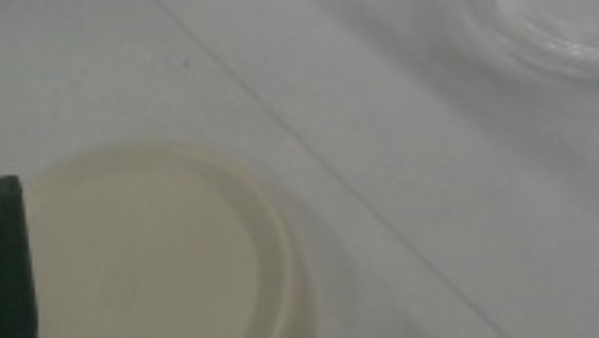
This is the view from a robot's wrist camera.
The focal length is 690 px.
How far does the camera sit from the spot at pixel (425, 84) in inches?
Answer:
~8.0 in
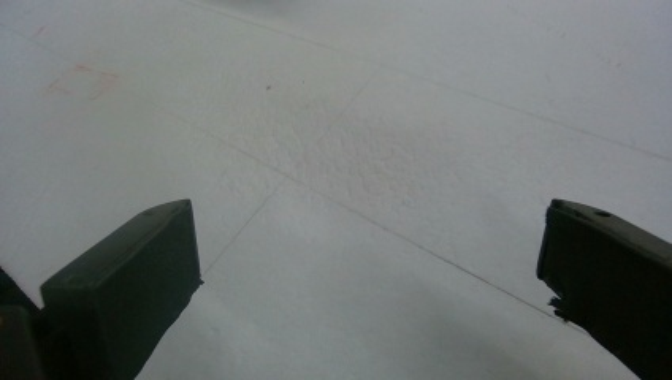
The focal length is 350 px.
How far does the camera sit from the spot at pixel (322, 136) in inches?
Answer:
~7.1 in
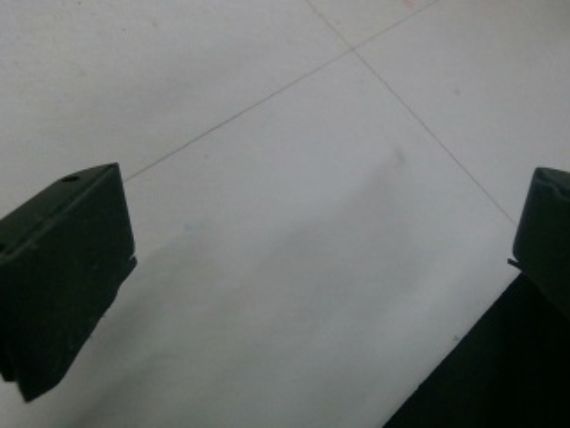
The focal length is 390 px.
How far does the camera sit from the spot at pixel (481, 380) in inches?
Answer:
~4.6 in
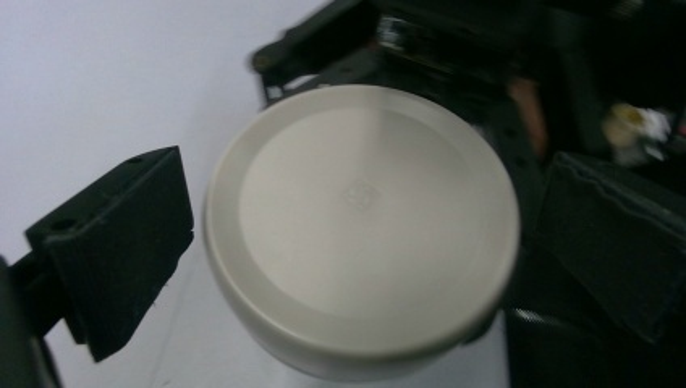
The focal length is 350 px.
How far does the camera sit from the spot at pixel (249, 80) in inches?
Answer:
~12.2 in
